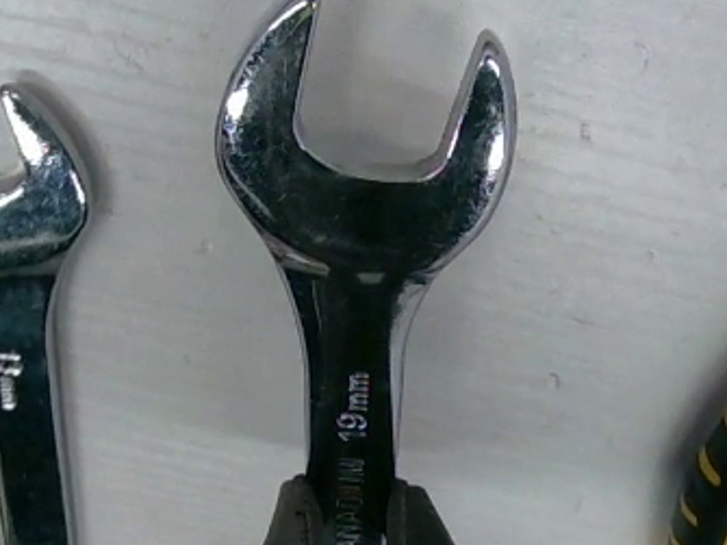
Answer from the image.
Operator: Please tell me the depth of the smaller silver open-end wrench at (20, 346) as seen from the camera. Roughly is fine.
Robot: About 14 centimetres.
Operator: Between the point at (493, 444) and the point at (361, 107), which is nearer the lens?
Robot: The point at (361, 107).
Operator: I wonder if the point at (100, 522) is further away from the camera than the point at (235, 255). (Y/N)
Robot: Y.
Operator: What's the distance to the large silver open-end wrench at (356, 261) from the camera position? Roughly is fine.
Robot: About 12 centimetres.
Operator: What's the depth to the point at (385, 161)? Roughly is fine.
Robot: About 13 centimetres.
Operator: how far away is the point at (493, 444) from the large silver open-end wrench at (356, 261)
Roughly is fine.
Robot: About 6 centimetres.
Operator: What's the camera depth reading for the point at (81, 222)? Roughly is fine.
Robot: About 13 centimetres.
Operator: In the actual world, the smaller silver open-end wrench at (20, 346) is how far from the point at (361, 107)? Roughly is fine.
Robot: About 7 centimetres.
